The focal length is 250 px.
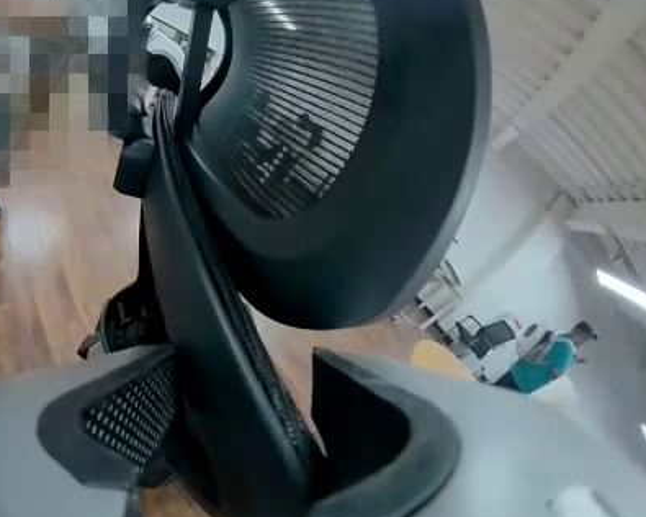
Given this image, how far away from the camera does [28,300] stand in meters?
0.531

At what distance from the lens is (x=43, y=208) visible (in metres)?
0.743

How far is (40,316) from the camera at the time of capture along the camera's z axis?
54.6 cm

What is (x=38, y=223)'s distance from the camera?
2.276ft

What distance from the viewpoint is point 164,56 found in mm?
214

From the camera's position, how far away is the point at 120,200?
121.9 cm

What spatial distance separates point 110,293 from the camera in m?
0.846

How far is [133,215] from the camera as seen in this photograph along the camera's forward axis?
4.049 ft
